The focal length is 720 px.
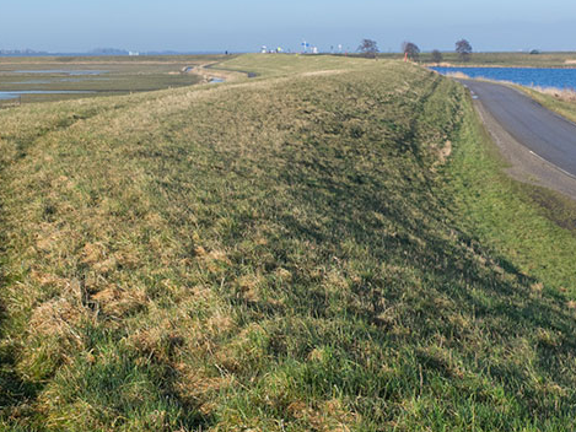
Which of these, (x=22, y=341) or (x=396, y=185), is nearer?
(x=22, y=341)

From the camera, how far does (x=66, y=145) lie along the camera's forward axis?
624 inches

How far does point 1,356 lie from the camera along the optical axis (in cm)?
590

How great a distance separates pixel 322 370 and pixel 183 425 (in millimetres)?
1173

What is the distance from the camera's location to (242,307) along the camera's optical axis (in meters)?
6.73

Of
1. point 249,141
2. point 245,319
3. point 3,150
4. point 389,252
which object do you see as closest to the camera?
point 245,319

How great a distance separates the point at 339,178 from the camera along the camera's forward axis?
62.2 ft

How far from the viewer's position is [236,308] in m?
6.65

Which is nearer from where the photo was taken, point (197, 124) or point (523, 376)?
point (523, 376)

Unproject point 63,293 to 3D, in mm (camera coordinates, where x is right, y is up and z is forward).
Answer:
(-2327, -806, 7191)

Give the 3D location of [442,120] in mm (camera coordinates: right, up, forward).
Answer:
(8404, 5091, 41854)

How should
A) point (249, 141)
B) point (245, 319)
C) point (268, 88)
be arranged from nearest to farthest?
point (245, 319)
point (249, 141)
point (268, 88)

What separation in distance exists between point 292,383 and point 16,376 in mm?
2282

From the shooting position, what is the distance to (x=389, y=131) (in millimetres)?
31396

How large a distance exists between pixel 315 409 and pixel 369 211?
36.4ft

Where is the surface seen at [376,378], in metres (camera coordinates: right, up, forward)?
(0.65, -1.22, 5.34)

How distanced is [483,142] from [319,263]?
28.0 metres

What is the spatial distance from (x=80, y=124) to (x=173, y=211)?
34.6 feet

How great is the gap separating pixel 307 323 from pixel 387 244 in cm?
600

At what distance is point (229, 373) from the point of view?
546 cm

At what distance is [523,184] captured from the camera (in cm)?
2571

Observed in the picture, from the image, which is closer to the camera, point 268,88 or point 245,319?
point 245,319

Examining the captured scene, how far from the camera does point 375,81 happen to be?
171 feet
